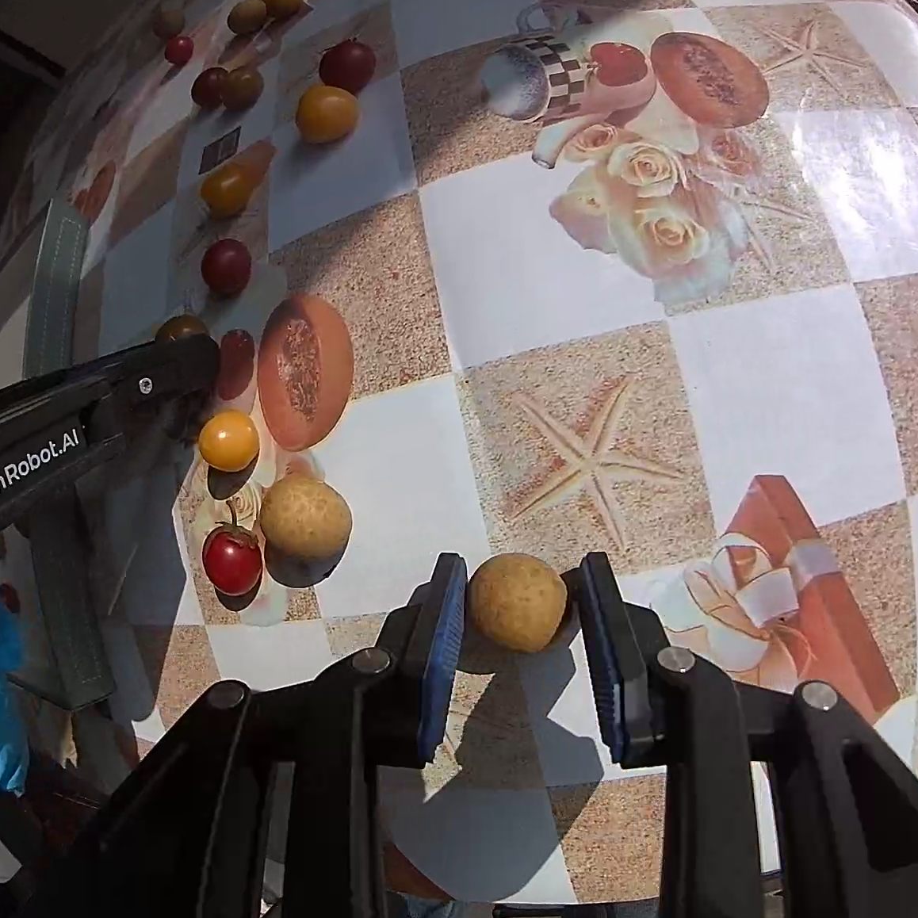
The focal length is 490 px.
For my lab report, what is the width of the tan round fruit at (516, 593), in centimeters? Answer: 2.5
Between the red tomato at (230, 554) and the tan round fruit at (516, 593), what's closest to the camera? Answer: tan round fruit
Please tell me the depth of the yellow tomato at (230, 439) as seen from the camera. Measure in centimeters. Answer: 14.0
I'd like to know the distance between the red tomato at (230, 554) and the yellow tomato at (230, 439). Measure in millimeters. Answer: 38
